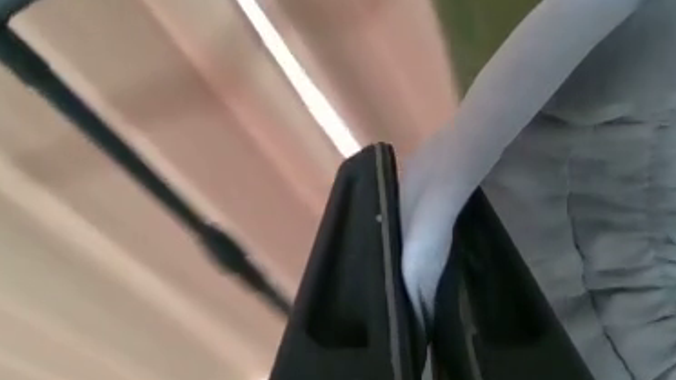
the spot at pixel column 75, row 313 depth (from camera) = 107.2 cm.
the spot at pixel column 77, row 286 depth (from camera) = 103.1 cm.
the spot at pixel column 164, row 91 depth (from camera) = 79.5 cm.
